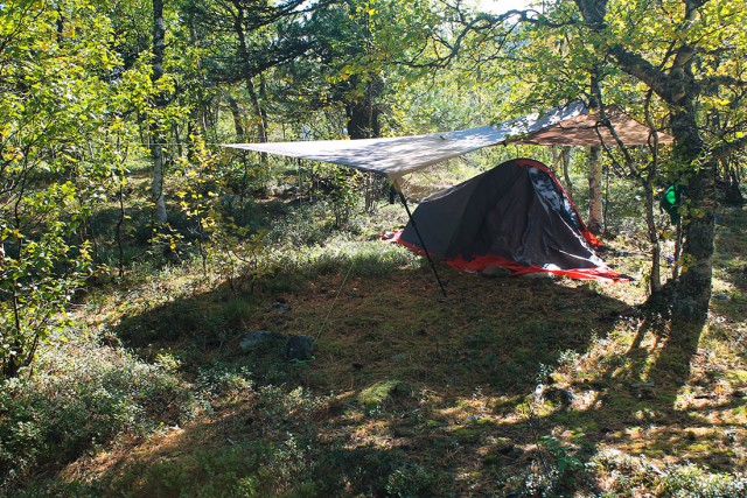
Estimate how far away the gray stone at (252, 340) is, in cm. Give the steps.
Edges: (240, 349), (270, 331)
Actual size ≈ 37.3 cm
Apparent size = √((270 − 240)² + (349 − 331)²) = 35 px
Focal length ≈ 500 px
Depth = focal length × actual size ÷ apparent size = 500 × 37.3 ÷ 35 = 532.9 cm
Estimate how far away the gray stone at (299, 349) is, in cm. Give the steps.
Edges: (285, 348), (314, 348)
Actual size ≈ 30.3 cm
Apparent size = 314 − 285 = 29 px
Depth = focal length × actual size ÷ apparent size = 500 × 30.3 ÷ 29 = 522.4 cm
